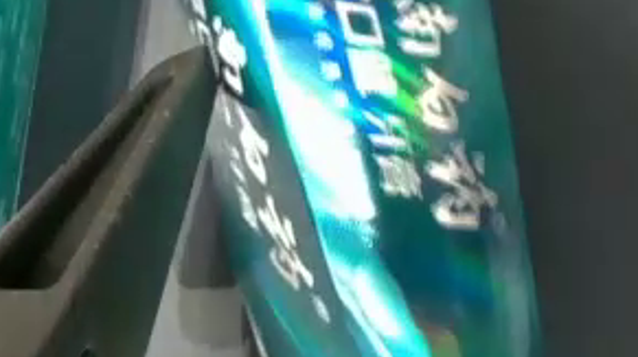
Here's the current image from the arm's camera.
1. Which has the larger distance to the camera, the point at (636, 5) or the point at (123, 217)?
The point at (636, 5), I'd say.
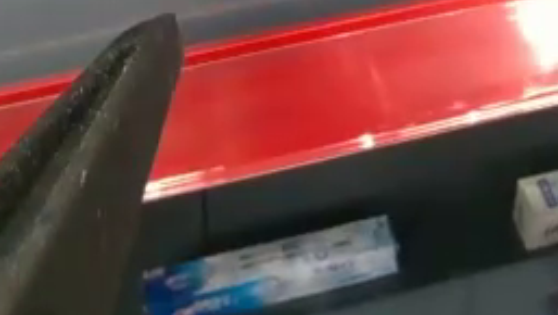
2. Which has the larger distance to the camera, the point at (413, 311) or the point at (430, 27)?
The point at (413, 311), I'd say.
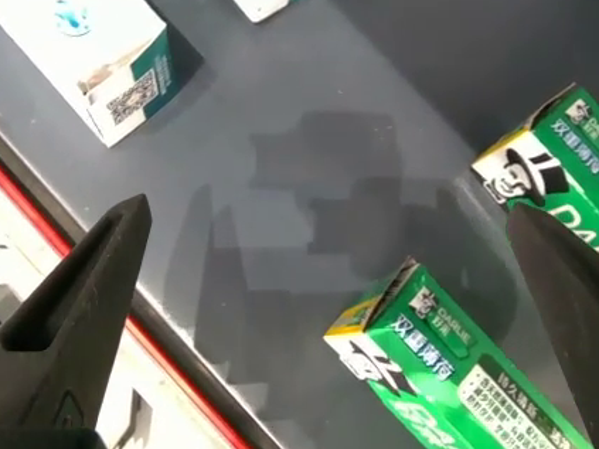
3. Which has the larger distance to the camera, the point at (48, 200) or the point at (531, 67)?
The point at (531, 67), I'd say.
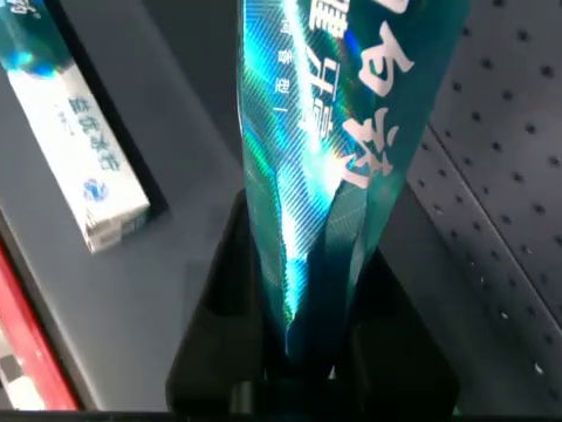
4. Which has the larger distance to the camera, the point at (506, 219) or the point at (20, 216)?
The point at (506, 219), I'd say.
